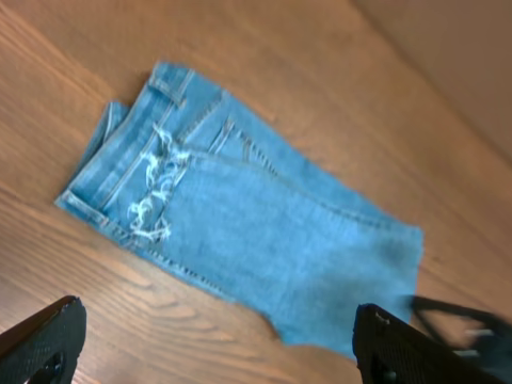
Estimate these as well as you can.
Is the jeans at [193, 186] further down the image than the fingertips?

no

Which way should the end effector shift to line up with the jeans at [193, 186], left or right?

left

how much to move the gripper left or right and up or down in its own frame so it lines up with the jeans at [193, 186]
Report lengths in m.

0.036 to the left; 0.115 down

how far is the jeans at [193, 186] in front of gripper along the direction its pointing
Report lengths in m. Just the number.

0.329

